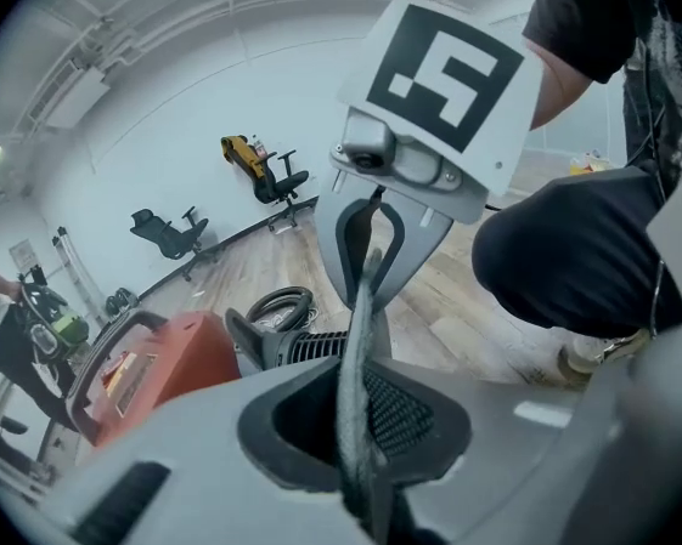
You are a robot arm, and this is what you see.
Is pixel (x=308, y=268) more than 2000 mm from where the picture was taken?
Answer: No.
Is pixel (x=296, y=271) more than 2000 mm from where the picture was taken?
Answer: No.
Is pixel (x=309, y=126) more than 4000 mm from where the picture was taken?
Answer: No.
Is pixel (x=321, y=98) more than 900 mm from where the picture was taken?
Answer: Yes.
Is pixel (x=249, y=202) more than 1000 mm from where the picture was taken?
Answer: Yes.
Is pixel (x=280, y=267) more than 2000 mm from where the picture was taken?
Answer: No.
